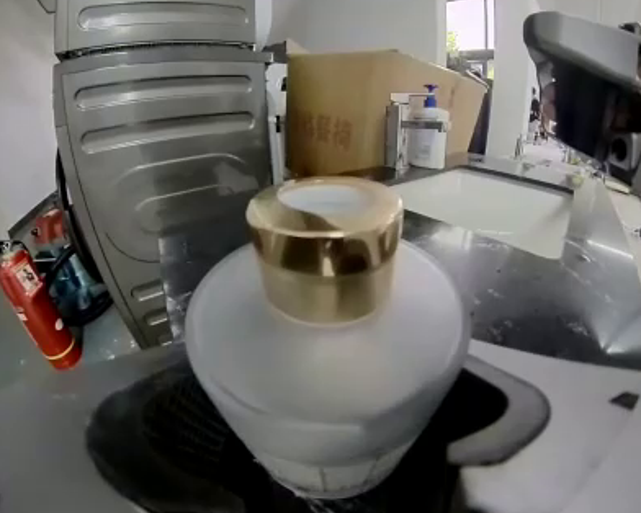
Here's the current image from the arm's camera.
* **depth to pixel 501,170 (m):** 0.531
* **pixel 425,126 range from camera (m):** 0.428
* **viewer distance to pixel 139,298 (m):** 0.605
* **distance from camera to pixel 350,79 (m):** 0.550
* **more remote of pixel 319,44 and pixel 208,129:** pixel 319,44
* **direct distance pixel 350,79–pixel 139,298 (m):** 0.835
* **Distance (pixel 501,170, pixel 322,44) (m):** 1.406
